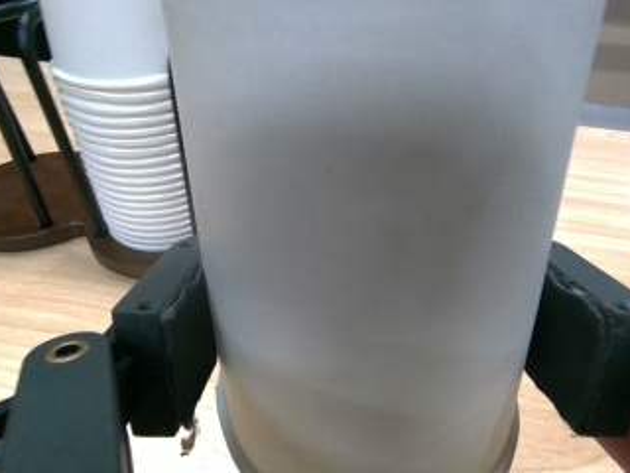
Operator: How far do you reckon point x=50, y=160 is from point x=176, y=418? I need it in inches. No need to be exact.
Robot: 13 in
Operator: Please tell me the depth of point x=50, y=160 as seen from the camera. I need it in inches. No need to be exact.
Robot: 13 in
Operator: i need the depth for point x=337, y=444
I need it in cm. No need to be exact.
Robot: 7 cm
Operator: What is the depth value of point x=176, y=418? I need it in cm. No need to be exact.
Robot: 7 cm
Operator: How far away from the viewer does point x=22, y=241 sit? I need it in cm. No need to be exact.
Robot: 26 cm
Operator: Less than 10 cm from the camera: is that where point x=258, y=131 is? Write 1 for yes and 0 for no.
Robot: 1
